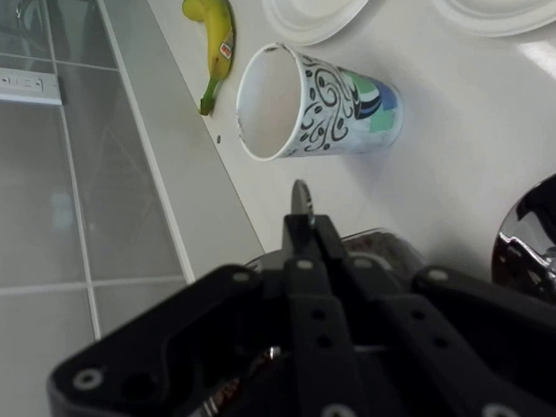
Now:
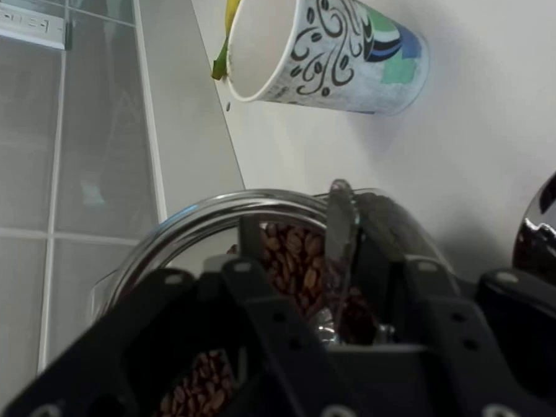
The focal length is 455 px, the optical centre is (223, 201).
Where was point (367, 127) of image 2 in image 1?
[356, 161]
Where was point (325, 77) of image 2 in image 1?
[326, 137]
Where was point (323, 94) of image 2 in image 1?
[325, 148]
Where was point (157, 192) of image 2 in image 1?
[171, 230]
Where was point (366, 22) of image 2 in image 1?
[353, 88]
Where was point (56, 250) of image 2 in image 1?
[96, 297]
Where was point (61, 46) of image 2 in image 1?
[58, 101]
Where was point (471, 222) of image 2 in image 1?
[455, 240]
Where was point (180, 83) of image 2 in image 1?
[171, 122]
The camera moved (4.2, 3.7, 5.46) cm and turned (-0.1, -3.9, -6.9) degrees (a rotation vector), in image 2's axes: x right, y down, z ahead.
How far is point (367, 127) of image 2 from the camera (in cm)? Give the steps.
Same point in image 1: (356, 161)
Lens distortion: small
Without the rotation = (356, 161) rotated by (0.1, 3.9, 6.9) degrees = (394, 178)
Shift in y = 178 − 127 = 51 px
Pixels from centre = 178 − 201 = -23 px
Depth = (focal length × move down − pixels from centre × move ahead) ÷ shift = (455 × 3.7 − (-23) × 5.46) ÷ 51 = (1683.5 − (-125.58)) ÷ 51 = 1809.08 ÷ 51 = 35.5 cm
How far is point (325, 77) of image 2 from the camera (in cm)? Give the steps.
Same point in image 1: (326, 137)
Lens distortion: small
Without the rotation = (326, 137) rotated by (0.1, 3.9, 6.9) degrees = (366, 150)
Shift in y = 150 − 77 = 73 px
Pixels from centre = 150 − 201 = -51 px
Depth = (focal length × move down − pixels from centre × move ahead) ÷ shift = (455 × 3.7 − (-51) × 5.46) ÷ 73 = (1683.5 − (-278.46)) ÷ 73 = 1961.96 ÷ 73 = 26.9 cm
